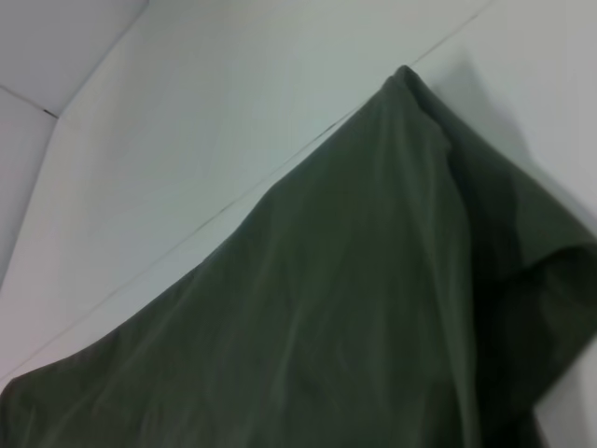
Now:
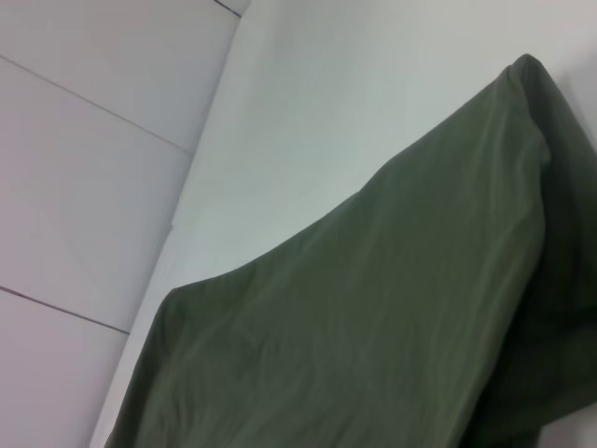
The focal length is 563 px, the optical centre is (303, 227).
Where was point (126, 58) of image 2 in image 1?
out of view
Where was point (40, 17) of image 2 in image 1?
out of view
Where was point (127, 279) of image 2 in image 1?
out of view
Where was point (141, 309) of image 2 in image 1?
out of view
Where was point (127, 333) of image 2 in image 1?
out of view
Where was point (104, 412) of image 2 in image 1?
out of view
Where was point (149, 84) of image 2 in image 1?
out of view
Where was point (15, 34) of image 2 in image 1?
out of view
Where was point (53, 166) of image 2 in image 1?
out of view
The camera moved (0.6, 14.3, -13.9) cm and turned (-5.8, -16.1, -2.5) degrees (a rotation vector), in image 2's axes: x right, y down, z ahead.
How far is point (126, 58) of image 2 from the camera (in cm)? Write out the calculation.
Match in image 1: out of view, so can't triangulate
Depth by eye ≈ 115.4 cm
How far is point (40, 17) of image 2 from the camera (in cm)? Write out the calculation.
Match in image 1: out of view, so can't triangulate
Depth by eye ≈ 109.3 cm
